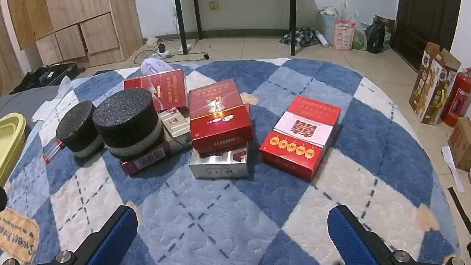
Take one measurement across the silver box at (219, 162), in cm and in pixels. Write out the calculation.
Actual size: about 5.9 cm
Opposite edges: (188, 165), (249, 160)
Apparent size = sqrt((249 - 188)^2 + (165 - 160)^2) = 61 px
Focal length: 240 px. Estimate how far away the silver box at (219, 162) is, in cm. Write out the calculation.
Distance from the camera = focal length * actual size / apparent size = 240 * 5.9 / 61 = 23.2 cm
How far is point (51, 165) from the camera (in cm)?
27.4
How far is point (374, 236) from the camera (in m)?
0.077
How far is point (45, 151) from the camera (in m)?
0.296
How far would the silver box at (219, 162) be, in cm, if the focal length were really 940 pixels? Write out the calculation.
Distance from the camera = focal length * actual size / apparent size = 940 * 5.9 / 61 = 90.9 cm
